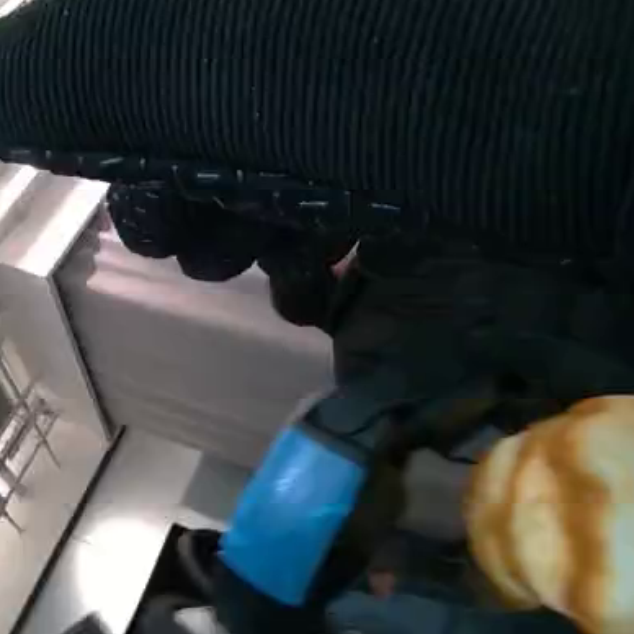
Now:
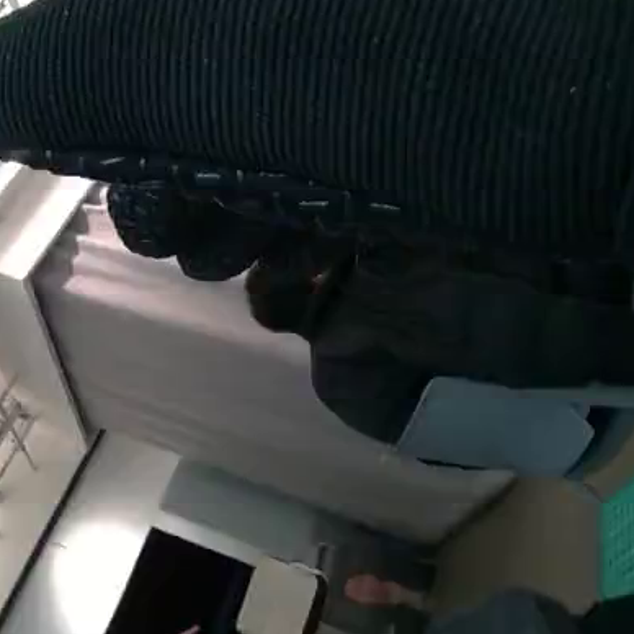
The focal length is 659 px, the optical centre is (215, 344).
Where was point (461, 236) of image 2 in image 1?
on the gripper
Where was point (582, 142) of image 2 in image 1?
on the gripper
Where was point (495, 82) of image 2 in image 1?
on the gripper
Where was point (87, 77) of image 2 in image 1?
on the gripper
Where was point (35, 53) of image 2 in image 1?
on the gripper
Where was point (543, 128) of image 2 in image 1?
on the gripper
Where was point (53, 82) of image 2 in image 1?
on the gripper
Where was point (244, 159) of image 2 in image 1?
on the gripper
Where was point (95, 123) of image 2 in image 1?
on the gripper
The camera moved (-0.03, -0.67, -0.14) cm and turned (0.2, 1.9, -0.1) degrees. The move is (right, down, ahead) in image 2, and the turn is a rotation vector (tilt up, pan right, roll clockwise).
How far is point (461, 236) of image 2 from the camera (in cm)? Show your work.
In image 1: it moves with the camera, so can't triangulate
Depth by eye ≈ 6.3 cm
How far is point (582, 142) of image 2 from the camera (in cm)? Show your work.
In image 1: it moves with the camera, so can't triangulate
Depth by eye ≈ 5.5 cm
